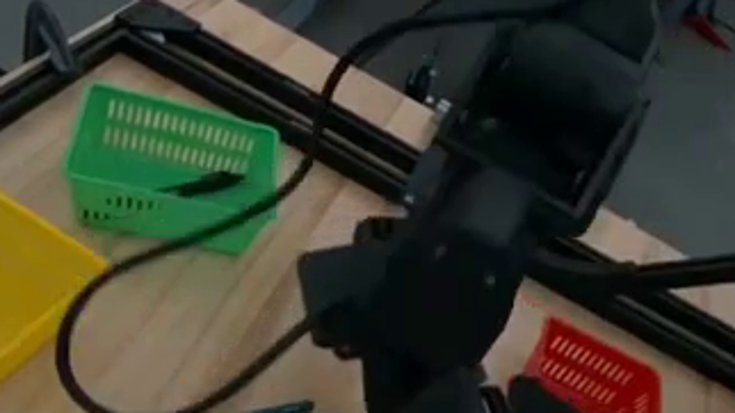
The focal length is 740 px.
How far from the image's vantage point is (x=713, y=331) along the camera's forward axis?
2.429ft

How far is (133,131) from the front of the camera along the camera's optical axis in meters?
0.63

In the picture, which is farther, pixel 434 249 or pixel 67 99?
pixel 67 99

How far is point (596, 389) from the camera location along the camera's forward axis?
615 mm

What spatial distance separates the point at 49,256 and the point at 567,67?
1.154 ft

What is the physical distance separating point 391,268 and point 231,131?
1.149ft

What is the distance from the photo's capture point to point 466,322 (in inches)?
12.35

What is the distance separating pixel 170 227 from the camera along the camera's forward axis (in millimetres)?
578

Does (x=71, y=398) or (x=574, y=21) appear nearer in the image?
(x=574, y=21)

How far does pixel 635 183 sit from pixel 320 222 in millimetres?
2301

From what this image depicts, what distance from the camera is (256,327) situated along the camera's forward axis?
56.0 centimetres

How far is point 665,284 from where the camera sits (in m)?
0.67

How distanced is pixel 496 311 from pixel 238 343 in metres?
0.28

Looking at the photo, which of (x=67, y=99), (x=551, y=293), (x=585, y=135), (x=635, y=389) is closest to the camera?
(x=585, y=135)

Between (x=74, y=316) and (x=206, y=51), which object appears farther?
(x=206, y=51)

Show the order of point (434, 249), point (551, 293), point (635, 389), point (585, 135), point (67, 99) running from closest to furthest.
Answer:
point (434, 249)
point (585, 135)
point (635, 389)
point (67, 99)
point (551, 293)

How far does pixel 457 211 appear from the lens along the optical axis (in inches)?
12.23

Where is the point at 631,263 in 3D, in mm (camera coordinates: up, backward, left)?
(-55, -697, -256)

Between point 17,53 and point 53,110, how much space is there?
5.125 ft

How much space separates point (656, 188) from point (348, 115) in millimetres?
2279

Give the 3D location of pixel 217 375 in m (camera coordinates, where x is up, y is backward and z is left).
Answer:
(-0.119, -0.519, 0.104)

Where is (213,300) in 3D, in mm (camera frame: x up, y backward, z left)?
(-72, -566, 116)

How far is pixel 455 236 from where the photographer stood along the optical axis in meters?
0.30
